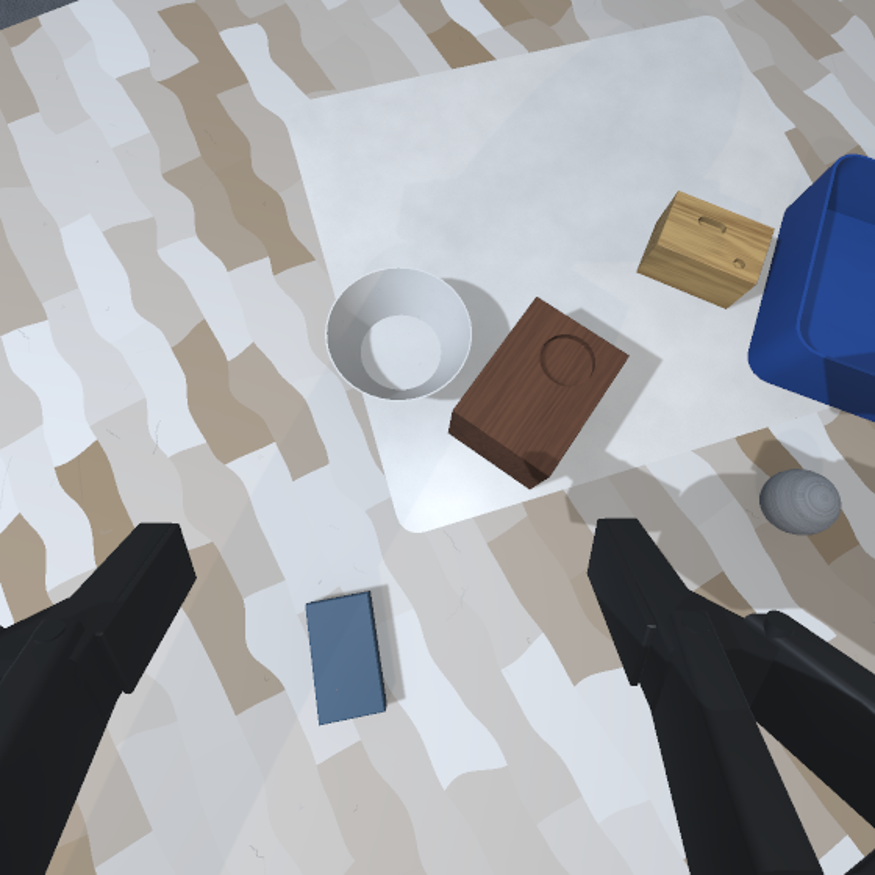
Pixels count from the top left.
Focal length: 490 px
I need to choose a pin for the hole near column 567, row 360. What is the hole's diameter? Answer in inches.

1.3in.

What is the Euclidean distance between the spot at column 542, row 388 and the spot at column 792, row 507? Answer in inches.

6.3in.

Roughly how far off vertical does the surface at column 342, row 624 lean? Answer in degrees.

90°.

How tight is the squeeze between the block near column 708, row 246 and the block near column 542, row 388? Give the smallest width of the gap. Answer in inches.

3.6in.

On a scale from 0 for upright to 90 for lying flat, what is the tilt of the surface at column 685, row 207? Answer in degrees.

90°.

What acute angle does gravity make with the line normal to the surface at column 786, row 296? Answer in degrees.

90°.

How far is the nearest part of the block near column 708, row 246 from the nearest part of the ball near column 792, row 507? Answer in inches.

4.7in.

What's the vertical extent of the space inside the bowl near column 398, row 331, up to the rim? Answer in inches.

1.2in.

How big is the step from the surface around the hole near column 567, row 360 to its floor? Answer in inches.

0.2in.

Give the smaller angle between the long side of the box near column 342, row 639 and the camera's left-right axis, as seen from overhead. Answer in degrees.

80°.

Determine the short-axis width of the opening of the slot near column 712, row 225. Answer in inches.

0.3in.

